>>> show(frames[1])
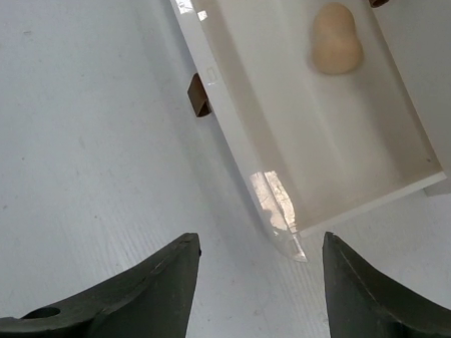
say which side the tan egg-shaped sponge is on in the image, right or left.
Right.
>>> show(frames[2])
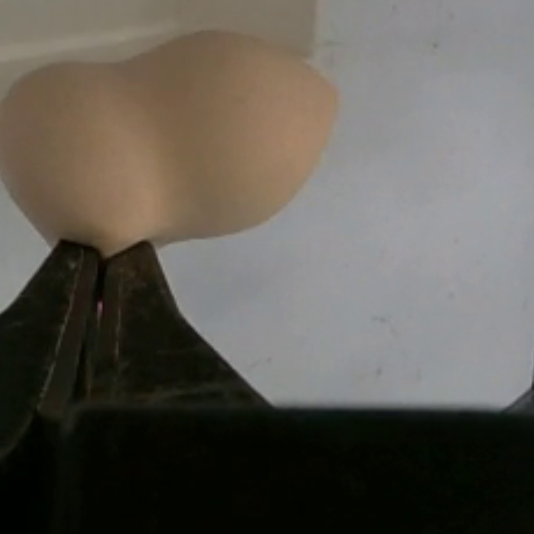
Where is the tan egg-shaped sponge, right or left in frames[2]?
Left.
